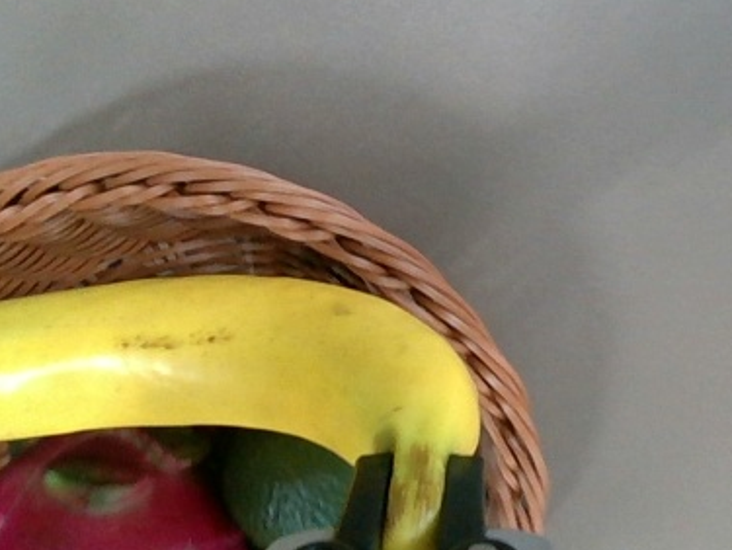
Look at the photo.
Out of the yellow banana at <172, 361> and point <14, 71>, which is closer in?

That's the yellow banana at <172, 361>.

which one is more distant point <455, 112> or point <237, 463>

Point <455, 112>.

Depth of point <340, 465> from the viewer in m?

Somewhere near 0.192 m.

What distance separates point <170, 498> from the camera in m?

About 0.203 m.

